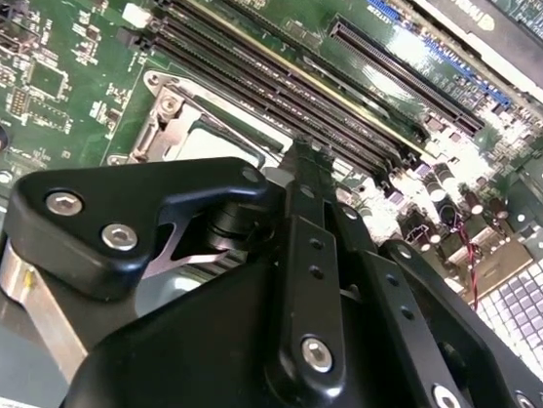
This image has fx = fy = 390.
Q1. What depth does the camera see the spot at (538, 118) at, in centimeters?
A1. Depth: 11.9 cm.

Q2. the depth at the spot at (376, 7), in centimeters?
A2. Somewhere near 16.0 cm.

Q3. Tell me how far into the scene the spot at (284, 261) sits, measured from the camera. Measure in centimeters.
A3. It's 8.4 cm away.

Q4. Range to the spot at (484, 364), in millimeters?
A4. 84 mm.

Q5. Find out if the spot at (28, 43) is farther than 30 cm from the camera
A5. No.

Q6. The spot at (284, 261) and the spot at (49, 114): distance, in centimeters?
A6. Just about 17.6 cm.

